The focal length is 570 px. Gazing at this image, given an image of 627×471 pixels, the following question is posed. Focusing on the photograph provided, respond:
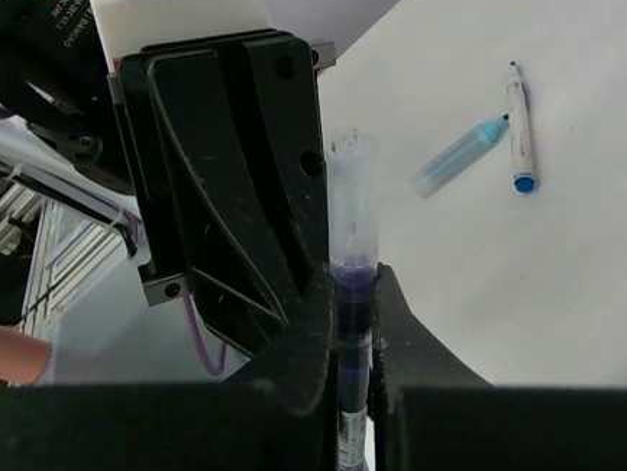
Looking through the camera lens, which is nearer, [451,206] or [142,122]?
[142,122]

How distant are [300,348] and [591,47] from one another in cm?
45.3

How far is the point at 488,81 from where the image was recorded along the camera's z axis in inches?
19.93

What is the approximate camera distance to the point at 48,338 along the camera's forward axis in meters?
0.88

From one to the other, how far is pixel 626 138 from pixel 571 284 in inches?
4.58

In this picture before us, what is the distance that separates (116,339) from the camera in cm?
74.3

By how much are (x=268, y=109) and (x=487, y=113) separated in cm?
35.7

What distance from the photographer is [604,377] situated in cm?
32.6

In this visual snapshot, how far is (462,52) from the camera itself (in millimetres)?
549

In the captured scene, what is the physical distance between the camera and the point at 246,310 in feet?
0.67

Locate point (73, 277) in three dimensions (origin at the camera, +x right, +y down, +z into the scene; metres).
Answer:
(-0.374, 0.064, 0.927)

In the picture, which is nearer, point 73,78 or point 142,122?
point 142,122

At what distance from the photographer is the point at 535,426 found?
33 mm

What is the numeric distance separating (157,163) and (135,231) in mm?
669

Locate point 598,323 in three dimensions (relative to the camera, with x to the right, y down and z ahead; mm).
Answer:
(178, 56, 342)

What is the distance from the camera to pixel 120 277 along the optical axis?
0.81 m

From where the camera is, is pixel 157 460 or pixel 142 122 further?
pixel 142 122

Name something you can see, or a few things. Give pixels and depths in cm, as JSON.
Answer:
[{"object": "light blue pen cap", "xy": [461, 155], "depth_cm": 47.5}, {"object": "white pen", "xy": [520, 119], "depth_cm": 44.6}]
